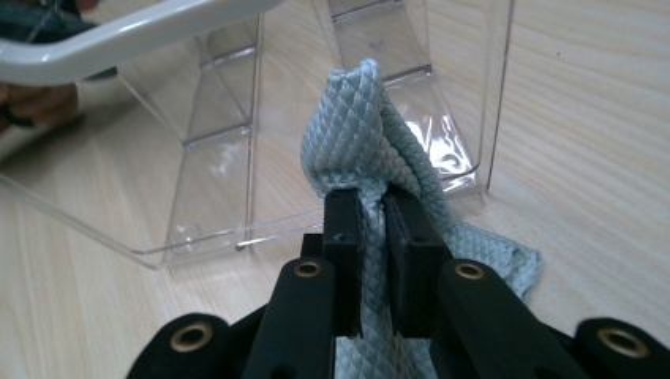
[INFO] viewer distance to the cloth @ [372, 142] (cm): 9
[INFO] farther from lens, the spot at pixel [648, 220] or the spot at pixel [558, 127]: spot at pixel [558, 127]
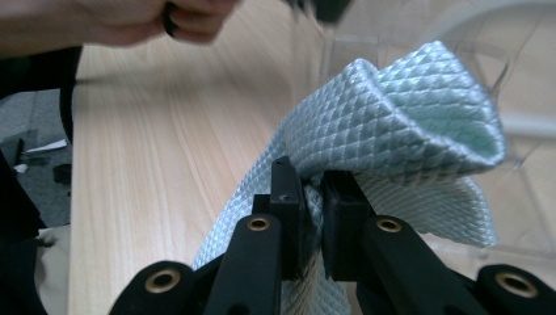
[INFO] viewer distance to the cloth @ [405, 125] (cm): 7
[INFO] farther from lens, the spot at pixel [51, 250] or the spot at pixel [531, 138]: spot at pixel [51, 250]
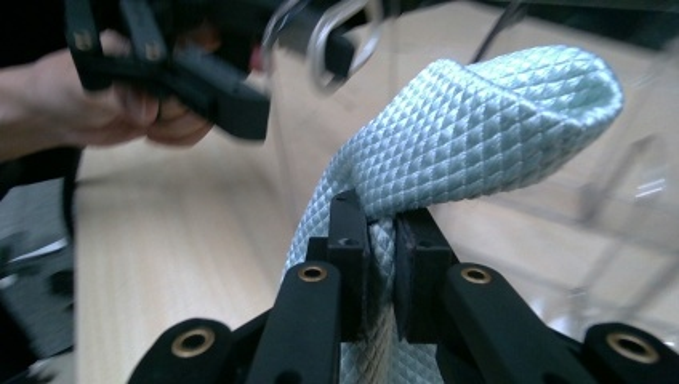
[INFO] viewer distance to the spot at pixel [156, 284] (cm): 23
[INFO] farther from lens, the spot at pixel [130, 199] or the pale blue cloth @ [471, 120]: spot at pixel [130, 199]
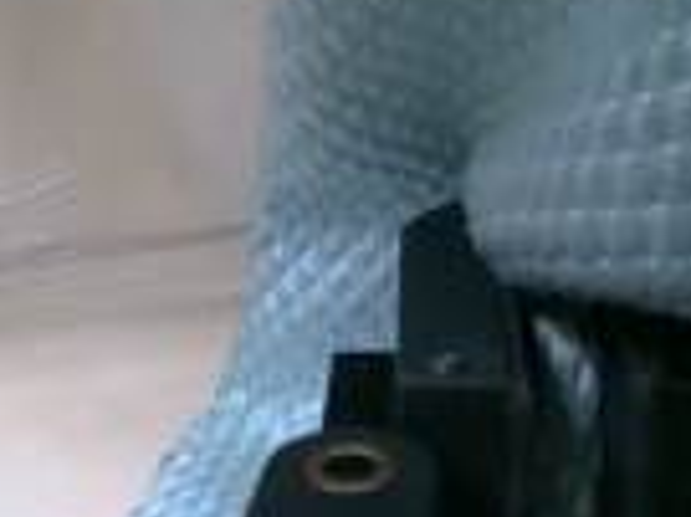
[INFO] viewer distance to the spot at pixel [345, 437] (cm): 7
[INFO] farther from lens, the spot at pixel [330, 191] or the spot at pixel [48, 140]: spot at pixel [48, 140]
